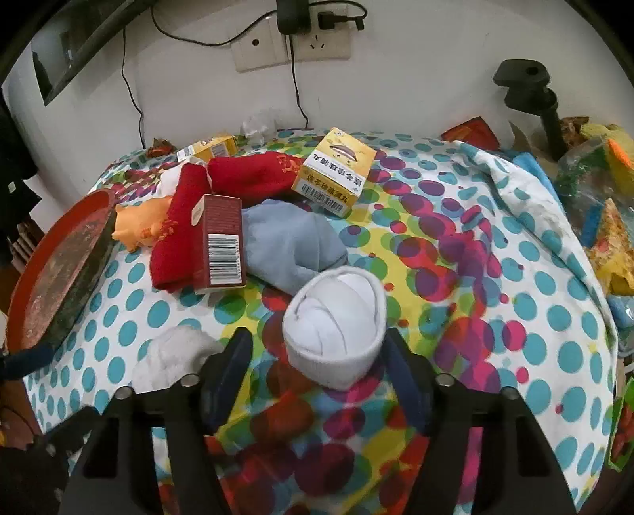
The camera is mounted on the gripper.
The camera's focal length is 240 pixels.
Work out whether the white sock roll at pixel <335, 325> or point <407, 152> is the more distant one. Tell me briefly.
Point <407, 152>, it's more distant.
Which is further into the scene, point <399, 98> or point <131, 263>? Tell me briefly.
Probably point <399, 98>.
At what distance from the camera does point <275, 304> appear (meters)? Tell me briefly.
It's 0.158 m away.
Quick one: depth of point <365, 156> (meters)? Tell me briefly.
About 0.208 m.
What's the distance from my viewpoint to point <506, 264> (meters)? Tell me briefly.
0.153 m, roughly.
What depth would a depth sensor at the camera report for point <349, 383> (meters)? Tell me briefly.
Point <349, 383> sits about 0.106 m away.
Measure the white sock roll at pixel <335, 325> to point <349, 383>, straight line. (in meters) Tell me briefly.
Roughly 0.033 m.
